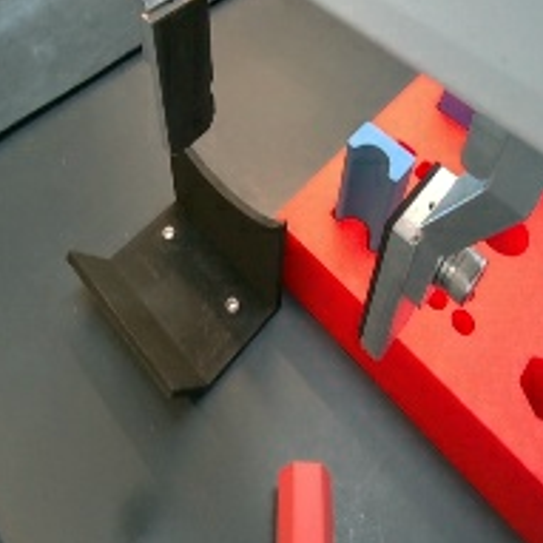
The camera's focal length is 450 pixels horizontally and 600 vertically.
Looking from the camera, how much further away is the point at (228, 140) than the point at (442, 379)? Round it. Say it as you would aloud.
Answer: Seventeen centimetres
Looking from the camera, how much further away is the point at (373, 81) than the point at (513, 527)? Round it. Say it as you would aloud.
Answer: Twenty-one centimetres
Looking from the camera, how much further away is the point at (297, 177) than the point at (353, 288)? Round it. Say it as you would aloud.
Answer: Twelve centimetres
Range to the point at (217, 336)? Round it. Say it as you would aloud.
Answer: Thirty-two centimetres
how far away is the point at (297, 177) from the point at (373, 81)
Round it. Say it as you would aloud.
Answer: Fourteen centimetres
